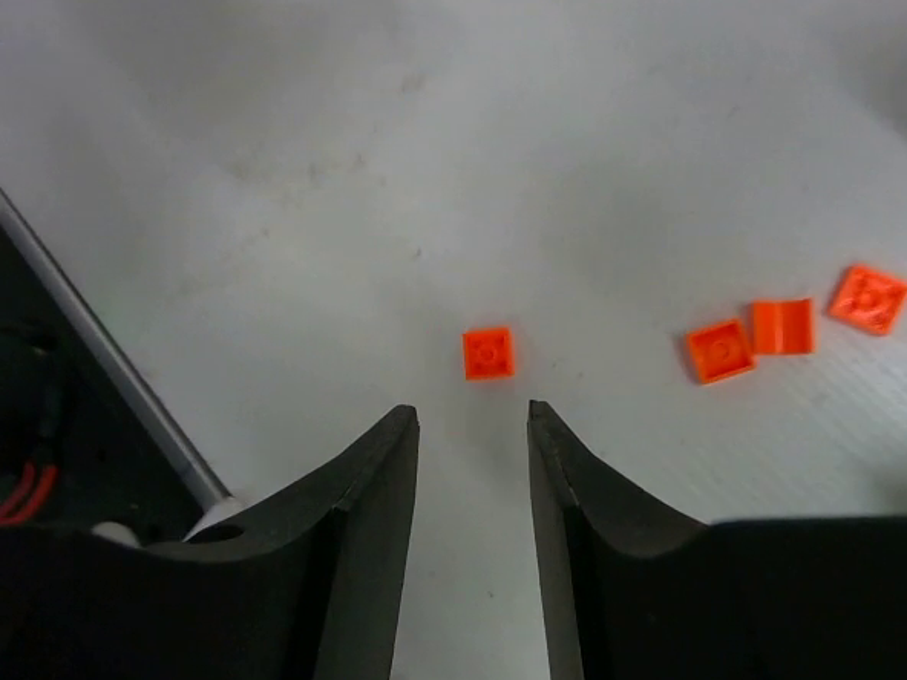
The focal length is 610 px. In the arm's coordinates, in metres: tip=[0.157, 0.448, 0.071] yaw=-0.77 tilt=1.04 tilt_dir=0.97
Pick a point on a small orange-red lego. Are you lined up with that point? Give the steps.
Small orange-red lego: pixel (869, 299)
Spot straight below the gripper: (522, 418)
Offset right in the picture ~ 0.102 m
Offset up in the picture ~ 0.031 m
Picture right, in the arm's axes = (cos(yaw), sin(yaw)) = (cos(-0.77), sin(-0.77)) = (0.718, -0.696)
Picture up, in the arm's axes = (-sin(yaw), cos(yaw)) = (0.696, 0.718)
Move = offset right * picture right + offset up * picture up = 0.102 * (0.718, -0.696) + 0.031 * (0.696, 0.718) = (0.095, -0.049) m
Goal = tip + move = (0.157, 0.448) + (0.095, -0.049) = (0.252, 0.399) m
Length of the move = sqrt(0.095**2 + (-0.049)**2) = 0.107 m
Lined up (within 0.02 m)? 0.107 >= 0.02, so no
